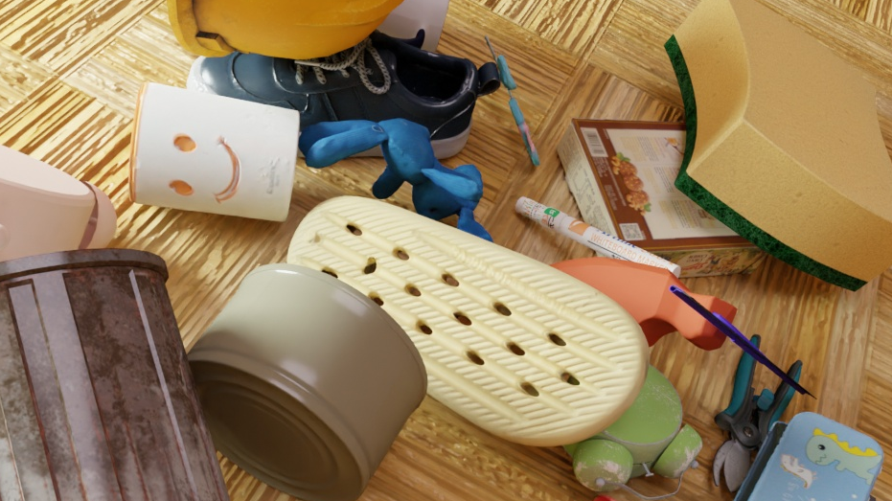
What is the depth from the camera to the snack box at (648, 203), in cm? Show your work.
Opposite edges: (570, 122), (763, 256)
True size parallel to the image plane: about 19.9 cm
Size in the image = sqrt((763 - 570)^2 + (256 - 122)^2) = 235 px
Focal length: about 880 px
Depth = focal length * true size / size in the image = 880 * 19.9 / 235 = 74.5 cm
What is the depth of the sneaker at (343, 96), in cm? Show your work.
Opposite edges: (195, 60), (472, 123)
True size parallel to the image plane: about 22.0 cm
Size in the image = sqrt((472 - 195)^2 + (123 - 60)^2) = 284 px
Depth = focal length * true size / size in the image = 880 * 22.0 / 284 = 68.2 cm
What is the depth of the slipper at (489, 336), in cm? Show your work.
Opposite edges: (292, 234), (633, 403)
True size parallel to the image plane: about 25.7 cm
Size in the image = sqrt((633 - 292)^2 + (403 - 234)^2) = 381 px
Depth = focal length * true size / size in the image = 880 * 25.7 / 381 = 59.4 cm
